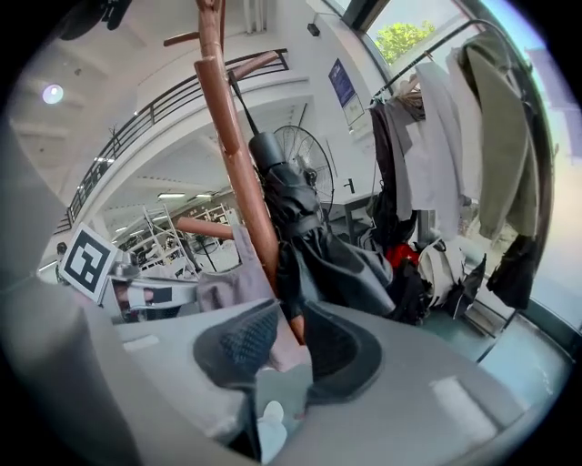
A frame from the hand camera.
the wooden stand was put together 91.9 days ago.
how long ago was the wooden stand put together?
91.9 days ago
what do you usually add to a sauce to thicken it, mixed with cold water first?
cornstarch
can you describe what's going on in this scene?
a gripper with dark pads is reaching toward a reddish-brown wooden stand in a bright, high-ceilinged room. something black and folded hangs from the stand, and clothes hang on a rack by the windows on the right. there's also a fan and a curved balcony railing in the background.
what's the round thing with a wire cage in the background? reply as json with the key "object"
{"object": "fan"}
Can you tell me whether the spot at (288, 110) or the black folded umbrella at (309, 238) is closer to the camera?
the black folded umbrella at (309, 238)
